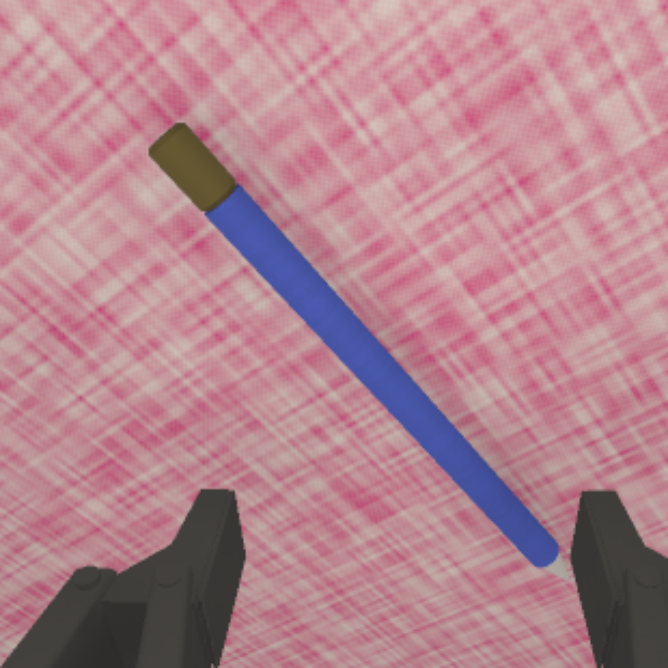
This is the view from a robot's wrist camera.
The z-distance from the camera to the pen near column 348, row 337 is 149 mm.
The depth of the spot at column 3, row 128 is 143 mm.
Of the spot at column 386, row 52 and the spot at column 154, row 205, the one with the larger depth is the spot at column 154, row 205.
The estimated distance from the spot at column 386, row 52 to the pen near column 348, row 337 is 55 mm.
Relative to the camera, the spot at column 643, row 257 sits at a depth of 139 mm.
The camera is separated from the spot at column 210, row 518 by 148 mm.
